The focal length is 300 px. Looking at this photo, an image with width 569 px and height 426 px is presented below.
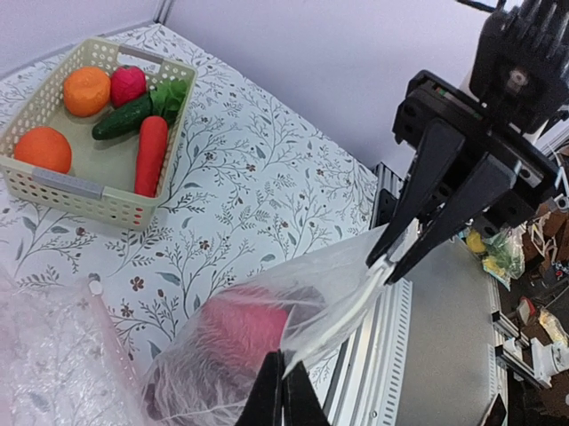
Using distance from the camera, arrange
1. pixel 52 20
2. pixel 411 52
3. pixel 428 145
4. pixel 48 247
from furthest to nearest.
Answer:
pixel 411 52
pixel 52 20
pixel 48 247
pixel 428 145

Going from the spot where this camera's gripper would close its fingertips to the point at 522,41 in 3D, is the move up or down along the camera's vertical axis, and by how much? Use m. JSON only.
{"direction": "up", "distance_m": 0.102}

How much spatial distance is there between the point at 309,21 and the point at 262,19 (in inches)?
4.64

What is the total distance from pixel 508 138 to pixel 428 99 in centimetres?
4.9

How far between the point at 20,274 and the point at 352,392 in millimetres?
441

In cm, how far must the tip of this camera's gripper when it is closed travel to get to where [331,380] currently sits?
32.7

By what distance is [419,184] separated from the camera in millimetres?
134

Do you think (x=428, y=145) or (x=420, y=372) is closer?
(x=428, y=145)

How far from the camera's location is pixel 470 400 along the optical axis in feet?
1.507

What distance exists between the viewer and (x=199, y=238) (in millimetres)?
387

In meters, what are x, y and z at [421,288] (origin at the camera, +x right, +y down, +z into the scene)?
(0.292, 0.167, 0.572)

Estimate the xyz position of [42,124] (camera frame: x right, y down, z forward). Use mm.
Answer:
(-332, -117, 319)

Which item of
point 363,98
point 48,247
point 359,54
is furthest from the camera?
point 363,98

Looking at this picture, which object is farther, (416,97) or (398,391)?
(398,391)

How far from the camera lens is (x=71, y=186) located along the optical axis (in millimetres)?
246

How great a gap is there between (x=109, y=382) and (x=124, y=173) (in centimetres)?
26.5

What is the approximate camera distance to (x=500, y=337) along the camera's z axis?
65.2 centimetres

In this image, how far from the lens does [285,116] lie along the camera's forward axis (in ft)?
2.188

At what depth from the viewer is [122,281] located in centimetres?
30.2

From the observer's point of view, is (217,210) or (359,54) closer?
(217,210)

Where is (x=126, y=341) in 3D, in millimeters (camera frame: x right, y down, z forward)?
(-162, 139, 269)

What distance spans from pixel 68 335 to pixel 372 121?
72.8 centimetres

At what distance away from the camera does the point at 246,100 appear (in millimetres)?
627

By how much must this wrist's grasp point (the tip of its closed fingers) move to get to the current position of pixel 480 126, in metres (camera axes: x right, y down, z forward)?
(0.101, -0.094, 0.034)

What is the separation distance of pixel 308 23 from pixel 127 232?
58.7 centimetres

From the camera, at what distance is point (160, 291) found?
321mm

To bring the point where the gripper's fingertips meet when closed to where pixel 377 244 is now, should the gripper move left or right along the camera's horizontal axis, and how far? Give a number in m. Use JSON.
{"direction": "right", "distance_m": 0.046}
